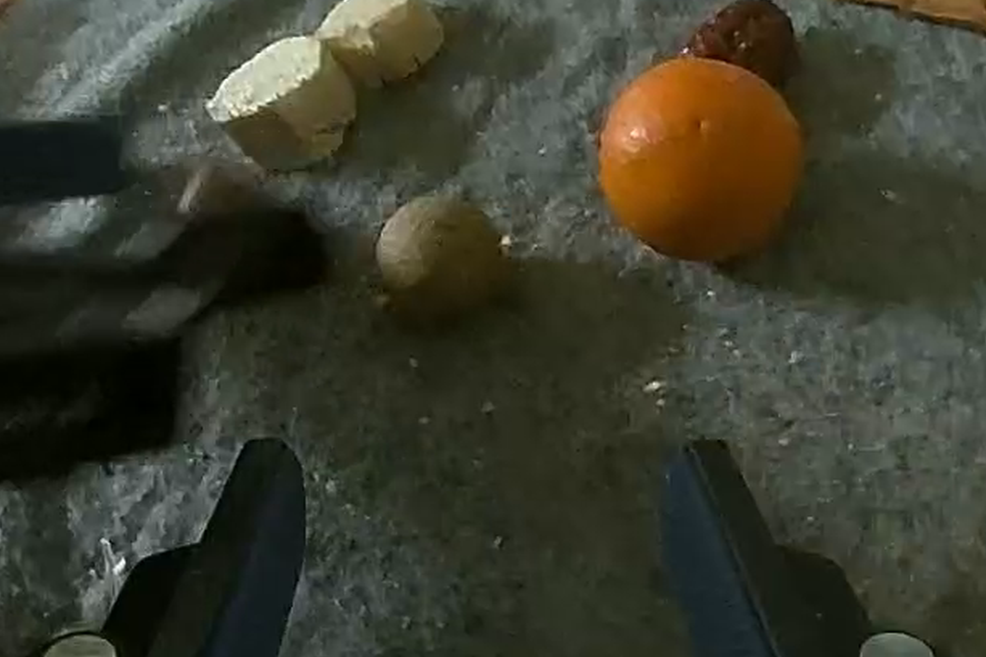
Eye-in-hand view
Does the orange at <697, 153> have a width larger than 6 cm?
no

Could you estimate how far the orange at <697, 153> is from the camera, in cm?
15.2 cm

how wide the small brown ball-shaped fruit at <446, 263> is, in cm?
2.2 cm

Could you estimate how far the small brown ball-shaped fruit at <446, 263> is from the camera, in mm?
166 mm

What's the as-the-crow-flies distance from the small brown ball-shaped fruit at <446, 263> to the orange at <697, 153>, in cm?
4.5 cm

